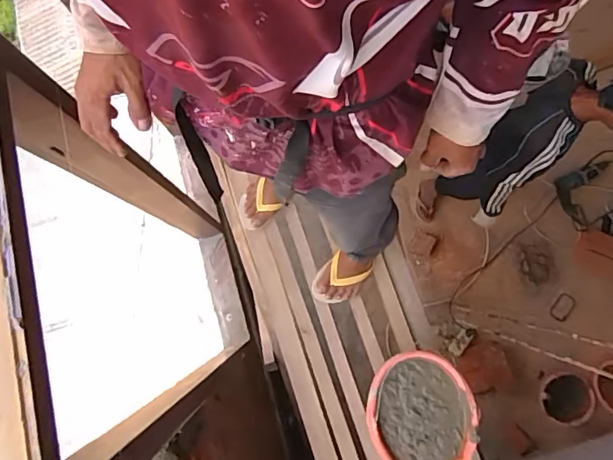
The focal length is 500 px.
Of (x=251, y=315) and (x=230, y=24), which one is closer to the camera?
(x=230, y=24)

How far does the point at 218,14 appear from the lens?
281 mm

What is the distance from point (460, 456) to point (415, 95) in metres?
0.973

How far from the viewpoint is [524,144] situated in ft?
6.193

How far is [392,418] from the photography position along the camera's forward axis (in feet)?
4.002

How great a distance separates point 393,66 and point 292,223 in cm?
101.2

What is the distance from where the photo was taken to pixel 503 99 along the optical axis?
1.707 feet

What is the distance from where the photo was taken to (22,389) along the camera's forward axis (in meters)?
0.528

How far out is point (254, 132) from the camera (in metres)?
0.502

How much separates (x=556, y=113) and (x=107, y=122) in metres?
1.635

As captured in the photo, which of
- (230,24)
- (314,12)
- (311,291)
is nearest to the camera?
(314,12)

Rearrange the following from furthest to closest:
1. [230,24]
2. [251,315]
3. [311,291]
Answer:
1. [251,315]
2. [311,291]
3. [230,24]

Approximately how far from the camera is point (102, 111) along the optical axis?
539 millimetres

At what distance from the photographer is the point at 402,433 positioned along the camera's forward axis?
1.215 metres

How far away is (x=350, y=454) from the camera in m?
1.347

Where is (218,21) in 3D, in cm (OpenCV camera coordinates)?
(-5.3, -12.6, 28.7)

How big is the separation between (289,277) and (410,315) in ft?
1.099

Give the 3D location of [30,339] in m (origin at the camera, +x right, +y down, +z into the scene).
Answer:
(-0.293, 0.114, 0.548)

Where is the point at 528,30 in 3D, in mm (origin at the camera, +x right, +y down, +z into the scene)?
(188, -168, 408)

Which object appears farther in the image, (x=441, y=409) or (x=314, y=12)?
(x=441, y=409)

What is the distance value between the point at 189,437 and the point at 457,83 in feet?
3.070

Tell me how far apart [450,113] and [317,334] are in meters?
0.932

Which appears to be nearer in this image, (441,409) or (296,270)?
(441,409)
